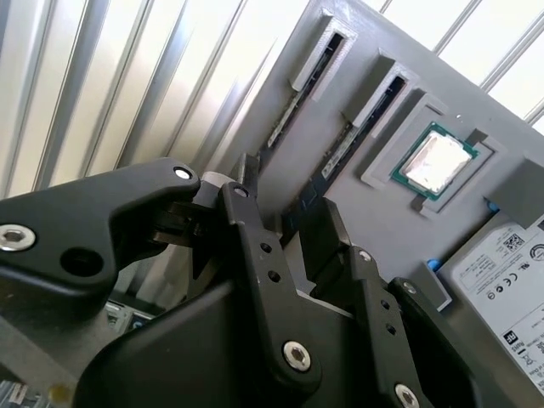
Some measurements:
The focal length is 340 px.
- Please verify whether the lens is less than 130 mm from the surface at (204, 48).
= nope
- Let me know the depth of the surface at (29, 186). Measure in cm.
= 21.1
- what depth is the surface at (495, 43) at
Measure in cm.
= 17.8
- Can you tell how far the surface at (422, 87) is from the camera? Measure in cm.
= 18.1
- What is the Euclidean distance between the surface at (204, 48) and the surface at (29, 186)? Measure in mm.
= 143
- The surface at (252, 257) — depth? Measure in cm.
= 8.2
